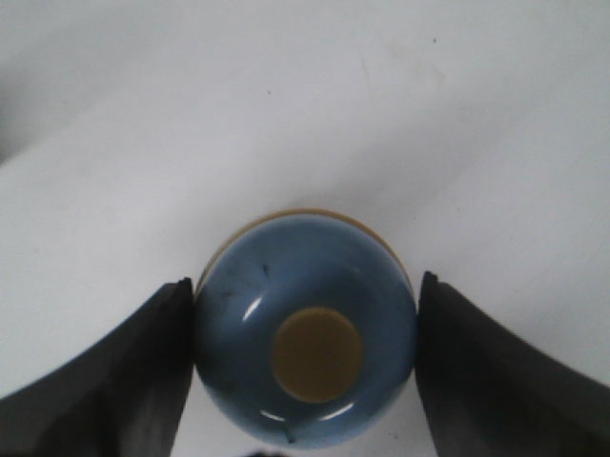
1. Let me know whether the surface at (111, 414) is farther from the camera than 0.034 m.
yes
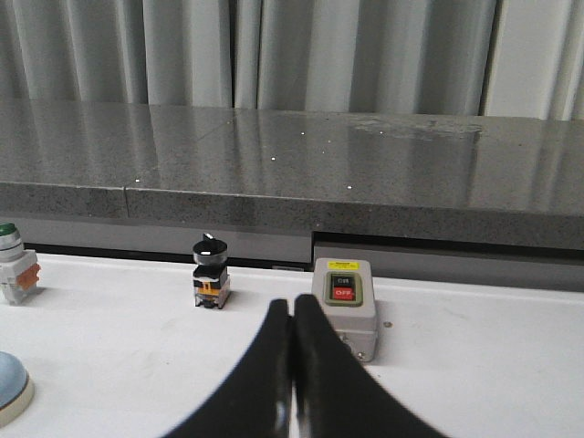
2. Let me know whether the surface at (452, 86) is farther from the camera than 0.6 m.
yes
